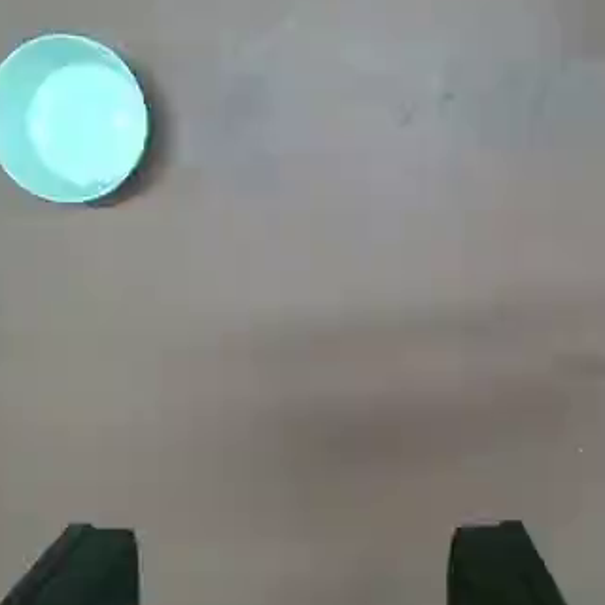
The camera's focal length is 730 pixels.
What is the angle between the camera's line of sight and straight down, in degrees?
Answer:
11
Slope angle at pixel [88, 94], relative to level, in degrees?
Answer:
4
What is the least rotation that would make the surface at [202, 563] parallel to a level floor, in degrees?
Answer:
0
